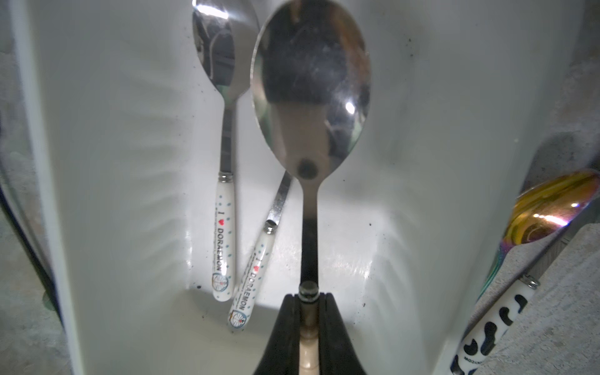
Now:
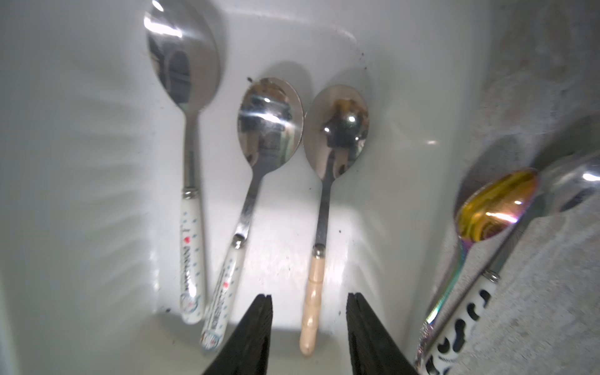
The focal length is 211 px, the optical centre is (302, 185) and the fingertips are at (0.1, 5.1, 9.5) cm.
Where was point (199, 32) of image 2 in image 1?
[243, 13]
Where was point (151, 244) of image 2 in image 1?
[187, 223]
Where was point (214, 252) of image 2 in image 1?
[245, 235]
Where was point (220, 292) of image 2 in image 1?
[250, 275]
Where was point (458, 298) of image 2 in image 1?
[490, 301]
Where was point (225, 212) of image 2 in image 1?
[258, 197]
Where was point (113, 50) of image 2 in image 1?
[159, 32]
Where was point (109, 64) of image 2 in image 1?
[155, 46]
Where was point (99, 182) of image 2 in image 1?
[142, 161]
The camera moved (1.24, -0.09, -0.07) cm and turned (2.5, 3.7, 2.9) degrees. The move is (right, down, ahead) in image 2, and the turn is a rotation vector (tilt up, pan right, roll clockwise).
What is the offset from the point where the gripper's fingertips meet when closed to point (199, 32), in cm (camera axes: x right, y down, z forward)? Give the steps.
Match in image 1: (243, 13)
Lens distortion: small
Without the rotation = (243, 13) rotated by (-2.5, -3.7, -2.9) degrees = (222, 28)
Shift in x = 222 - 199 = 23 px
Pixels from centre = 222 - 302 = -80 px
Depth = (focal length × move right - pixels from centre × move ahead) / shift = (211 × 1.24 - (-80) × (-0.07)) / 23 = (261.64 - 5.6) / 23 = 256.04 / 23 = 11.1 cm
Right of the camera ≈ -5.4 cm
Down from the camera ≈ -7.6 cm
Offset = (right, down, depth) - fingertips = (-5.4, -7.6, 11.1) - (0.1, 5.1, 9.5) = (-5.5, -12.7, 1.6) cm
Is that point where the fingertips would close? no
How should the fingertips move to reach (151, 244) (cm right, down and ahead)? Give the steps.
Match in image 1: (187, 223)
Lens distortion: small
Without the rotation = (187, 223) rotated by (-2.5, -3.7, -2.9) degrees = (170, 241)
Shift in x = 170 - 151 = 19 px
Pixels from centre = 170 - 302 = -132 px
Depth = (focal length × move right - pixels from centre × move ahead) / shift = (211 × 1.24 - (-132) × (-0.07)) / 19 = (261.64 - 9.24) / 19 = 252.4 / 19 = 13.3 cm
Right of the camera ≈ -9.6 cm
Down from the camera ≈ 3.5 cm
Offset = (right, down, depth) - fingertips = (-9.6, 3.5, 13.3) - (0.1, 5.1, 9.5) = (-9.7, -1.6, 3.8) cm
Is that point where the fingertips would close? no
